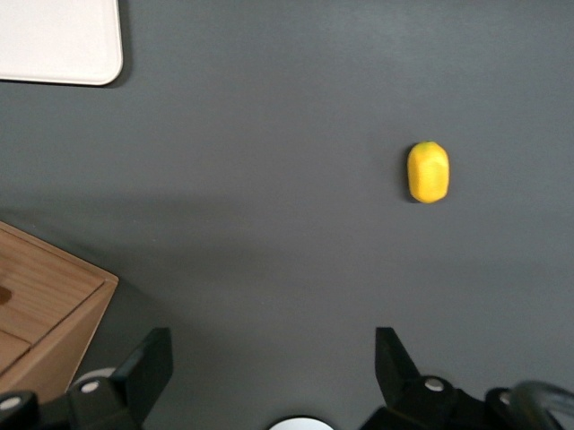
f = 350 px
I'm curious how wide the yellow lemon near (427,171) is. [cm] about 5.3 cm
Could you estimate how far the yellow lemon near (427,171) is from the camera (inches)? about 17.1 in
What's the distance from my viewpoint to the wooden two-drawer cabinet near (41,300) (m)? about 0.412 m
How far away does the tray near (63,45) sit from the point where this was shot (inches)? about 16.5 in
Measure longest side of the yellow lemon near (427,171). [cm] about 8.0 cm
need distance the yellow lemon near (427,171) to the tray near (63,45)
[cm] about 47.7 cm
